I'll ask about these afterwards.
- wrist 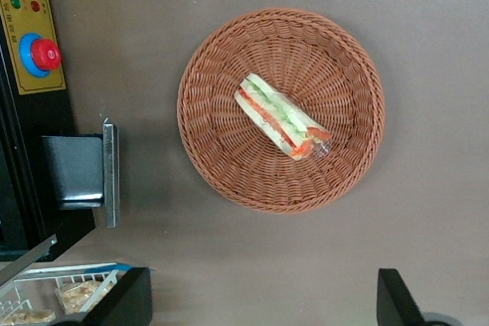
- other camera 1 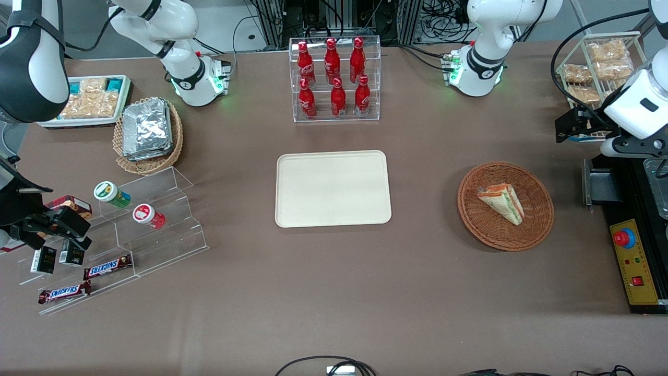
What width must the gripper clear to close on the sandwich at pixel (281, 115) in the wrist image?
2.1 inches.
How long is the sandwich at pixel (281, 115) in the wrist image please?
6.4 inches.
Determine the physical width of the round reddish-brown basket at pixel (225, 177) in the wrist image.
11.5 inches.
